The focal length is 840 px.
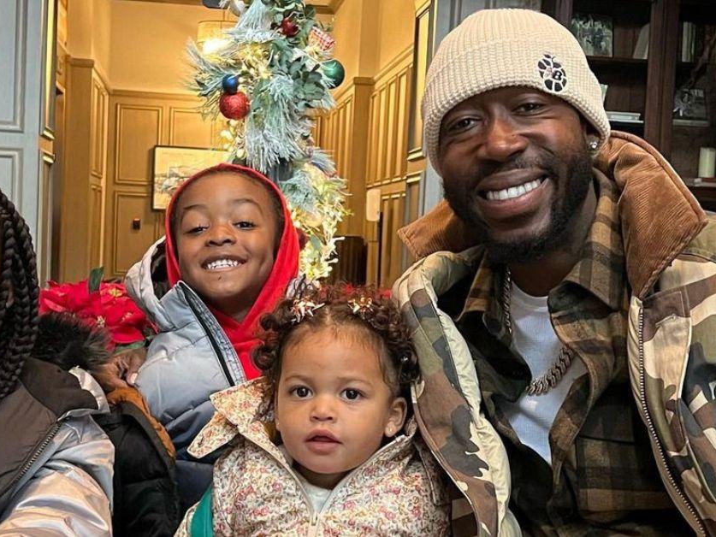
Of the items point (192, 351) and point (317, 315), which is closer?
point (317, 315)

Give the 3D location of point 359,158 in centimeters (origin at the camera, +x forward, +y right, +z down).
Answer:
(809, 1, -106)

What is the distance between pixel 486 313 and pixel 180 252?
2.52 feet

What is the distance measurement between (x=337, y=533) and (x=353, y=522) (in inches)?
1.3

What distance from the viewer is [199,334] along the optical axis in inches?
75.5

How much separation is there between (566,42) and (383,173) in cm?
542

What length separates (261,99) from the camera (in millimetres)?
3135

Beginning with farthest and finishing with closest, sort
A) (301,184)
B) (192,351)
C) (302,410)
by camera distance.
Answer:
(301,184), (192,351), (302,410)

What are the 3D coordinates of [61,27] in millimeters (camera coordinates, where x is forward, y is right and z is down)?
(5395, -1945, -1579)

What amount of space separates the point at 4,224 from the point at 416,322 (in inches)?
30.7

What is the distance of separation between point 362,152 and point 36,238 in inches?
163

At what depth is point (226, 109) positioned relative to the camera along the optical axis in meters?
3.13

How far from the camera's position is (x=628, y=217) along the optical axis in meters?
1.47

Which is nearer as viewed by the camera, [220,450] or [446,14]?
[220,450]

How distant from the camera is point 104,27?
9205 millimetres

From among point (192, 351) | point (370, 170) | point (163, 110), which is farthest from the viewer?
point (163, 110)

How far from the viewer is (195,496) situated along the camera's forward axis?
181cm

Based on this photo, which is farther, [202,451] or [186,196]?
[186,196]

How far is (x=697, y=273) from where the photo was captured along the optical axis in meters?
1.33

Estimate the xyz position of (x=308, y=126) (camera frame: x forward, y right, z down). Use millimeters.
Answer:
(3223, -192, -546)

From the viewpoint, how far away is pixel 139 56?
391 inches

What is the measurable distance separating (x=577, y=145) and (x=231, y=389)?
807mm

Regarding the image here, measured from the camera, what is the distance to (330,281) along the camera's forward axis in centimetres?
667
